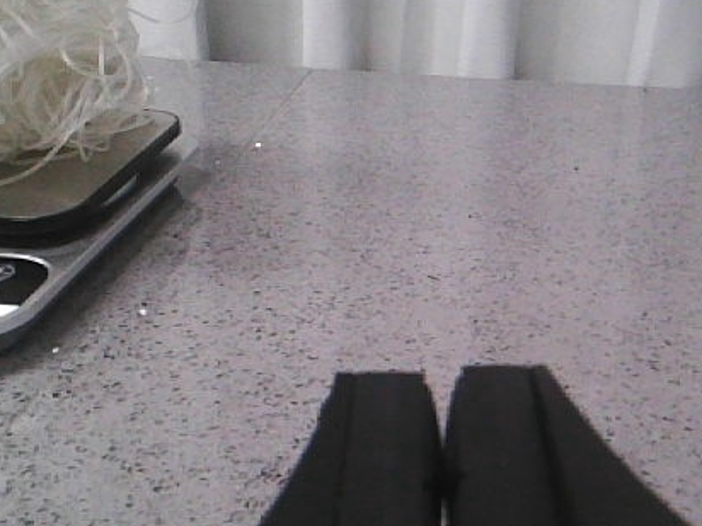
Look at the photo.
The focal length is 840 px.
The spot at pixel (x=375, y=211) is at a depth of 43.2 centimeters.
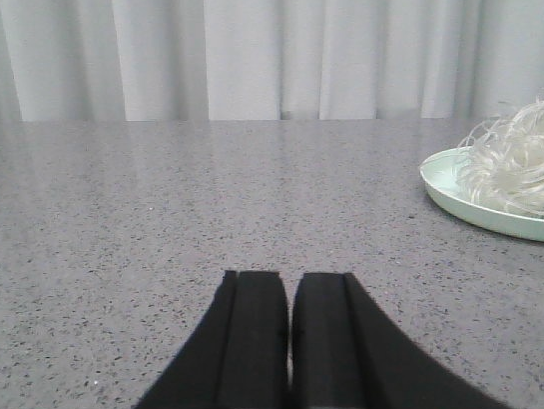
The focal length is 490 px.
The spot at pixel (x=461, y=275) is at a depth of 30.1 centimeters.
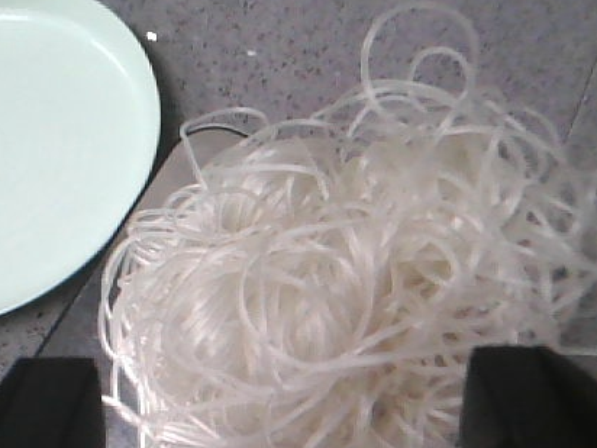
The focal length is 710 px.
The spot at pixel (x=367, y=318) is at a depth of 19.9 centimeters.
